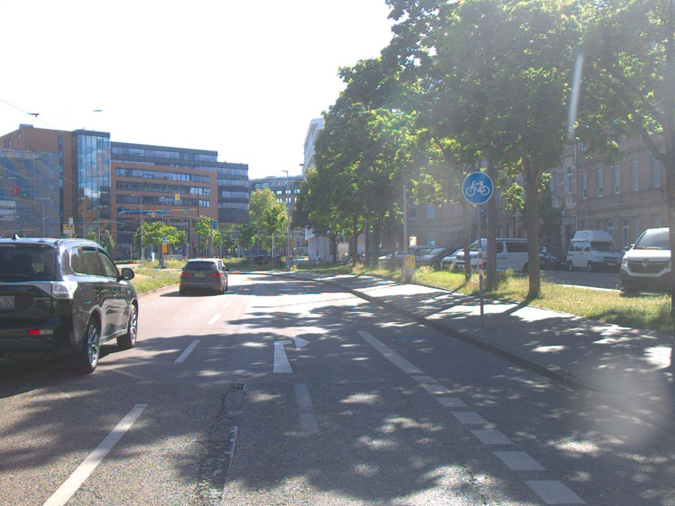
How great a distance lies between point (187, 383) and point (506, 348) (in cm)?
540

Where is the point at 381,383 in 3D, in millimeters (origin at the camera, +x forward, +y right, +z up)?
(8697, 532, -1503)

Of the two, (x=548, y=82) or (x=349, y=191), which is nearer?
(x=548, y=82)

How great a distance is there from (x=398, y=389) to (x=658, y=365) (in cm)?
364

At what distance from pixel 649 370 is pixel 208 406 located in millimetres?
5560

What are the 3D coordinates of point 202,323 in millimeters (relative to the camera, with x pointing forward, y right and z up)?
(16826, -3194, -1588)

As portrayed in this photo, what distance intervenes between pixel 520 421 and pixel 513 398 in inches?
39.3

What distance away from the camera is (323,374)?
9443 millimetres

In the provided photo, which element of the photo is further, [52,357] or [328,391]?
[328,391]

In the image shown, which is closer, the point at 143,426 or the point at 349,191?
the point at 143,426

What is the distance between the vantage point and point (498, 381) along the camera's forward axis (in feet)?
29.4

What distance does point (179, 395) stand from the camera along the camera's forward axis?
26.4ft

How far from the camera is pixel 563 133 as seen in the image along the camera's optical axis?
1759 centimetres

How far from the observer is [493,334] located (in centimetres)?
1328

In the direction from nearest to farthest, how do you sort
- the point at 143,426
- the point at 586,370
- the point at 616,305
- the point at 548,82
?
the point at 143,426 → the point at 586,370 → the point at 548,82 → the point at 616,305

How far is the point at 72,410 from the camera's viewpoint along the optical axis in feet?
23.4

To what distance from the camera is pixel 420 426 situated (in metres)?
6.62

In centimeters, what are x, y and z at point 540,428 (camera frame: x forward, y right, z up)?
(659, 184, -153)

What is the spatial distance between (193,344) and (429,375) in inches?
203

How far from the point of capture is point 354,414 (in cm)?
713

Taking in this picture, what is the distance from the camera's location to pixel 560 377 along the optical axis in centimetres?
917

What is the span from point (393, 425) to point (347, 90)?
1570 centimetres

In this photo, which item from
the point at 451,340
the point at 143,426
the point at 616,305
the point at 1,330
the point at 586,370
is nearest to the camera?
the point at 143,426
